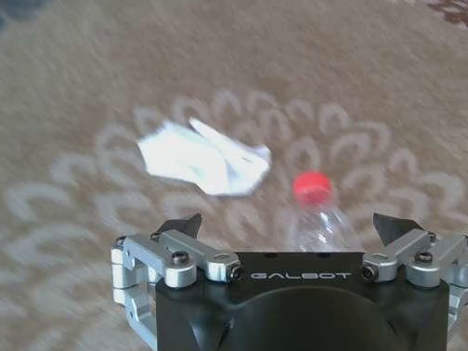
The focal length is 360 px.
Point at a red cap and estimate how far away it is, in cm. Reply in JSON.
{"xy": [312, 187], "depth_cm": 30.8}
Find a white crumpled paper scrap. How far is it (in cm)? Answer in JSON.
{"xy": [203, 158], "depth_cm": 33.4}
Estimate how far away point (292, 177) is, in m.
0.355
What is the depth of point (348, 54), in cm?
53.3
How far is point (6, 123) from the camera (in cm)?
35.1
